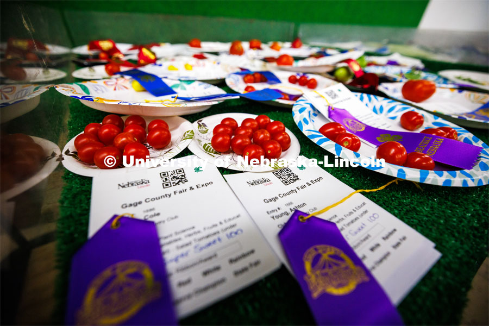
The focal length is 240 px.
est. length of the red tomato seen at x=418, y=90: 6 cm.
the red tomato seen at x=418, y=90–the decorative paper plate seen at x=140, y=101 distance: 48 cm.
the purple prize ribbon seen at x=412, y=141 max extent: 18 cm.
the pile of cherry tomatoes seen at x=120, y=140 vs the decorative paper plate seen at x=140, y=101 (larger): The decorative paper plate.
